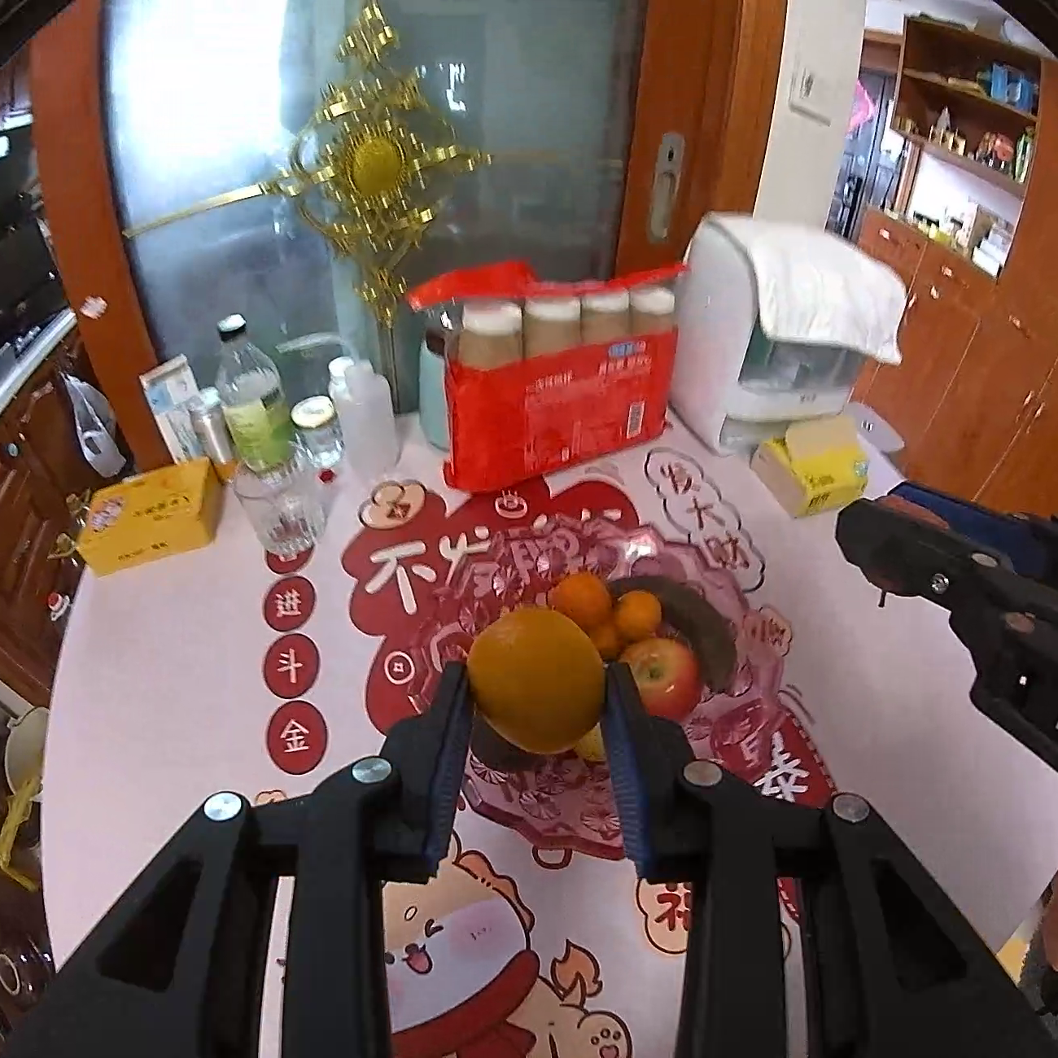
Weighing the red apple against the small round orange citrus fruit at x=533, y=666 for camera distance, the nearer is the small round orange citrus fruit.
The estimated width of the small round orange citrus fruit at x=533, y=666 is 2.9cm.
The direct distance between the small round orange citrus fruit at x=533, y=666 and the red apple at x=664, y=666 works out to 27.1cm.
